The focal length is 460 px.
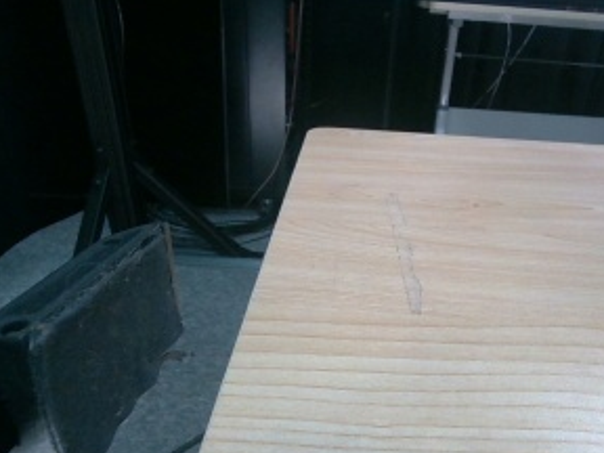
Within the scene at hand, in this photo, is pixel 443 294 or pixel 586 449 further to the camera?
pixel 443 294

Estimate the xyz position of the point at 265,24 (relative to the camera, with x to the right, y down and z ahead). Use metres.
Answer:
(-0.105, -0.600, 1.361)

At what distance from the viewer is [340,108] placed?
1.708 m

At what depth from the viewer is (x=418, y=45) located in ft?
5.247

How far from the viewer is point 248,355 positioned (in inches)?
7.52

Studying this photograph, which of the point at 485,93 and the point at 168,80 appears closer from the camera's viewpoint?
the point at 168,80

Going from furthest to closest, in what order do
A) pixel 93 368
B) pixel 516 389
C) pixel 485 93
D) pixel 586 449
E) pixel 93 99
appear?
pixel 485 93
pixel 93 99
pixel 516 389
pixel 586 449
pixel 93 368

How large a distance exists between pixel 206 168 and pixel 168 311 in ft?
4.956

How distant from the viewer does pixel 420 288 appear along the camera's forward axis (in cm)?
23.3

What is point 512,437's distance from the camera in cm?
15.3

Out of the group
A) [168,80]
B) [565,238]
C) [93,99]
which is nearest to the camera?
[565,238]

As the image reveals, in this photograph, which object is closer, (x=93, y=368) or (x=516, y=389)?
(x=93, y=368)

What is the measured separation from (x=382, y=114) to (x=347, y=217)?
1.491 meters

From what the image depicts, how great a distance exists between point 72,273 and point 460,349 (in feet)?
0.538

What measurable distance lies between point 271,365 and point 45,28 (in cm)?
143.5

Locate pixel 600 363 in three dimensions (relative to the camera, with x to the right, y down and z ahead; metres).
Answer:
(0.129, 0.060, 0.182)

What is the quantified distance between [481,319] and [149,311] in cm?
17.1

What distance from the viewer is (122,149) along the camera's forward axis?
860 mm

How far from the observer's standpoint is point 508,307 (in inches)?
8.60

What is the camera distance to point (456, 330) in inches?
8.01

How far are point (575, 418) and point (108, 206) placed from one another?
905 millimetres

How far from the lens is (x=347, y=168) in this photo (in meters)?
0.391

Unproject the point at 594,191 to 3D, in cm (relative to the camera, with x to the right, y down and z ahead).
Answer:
(24.7, -2.9, 35.6)
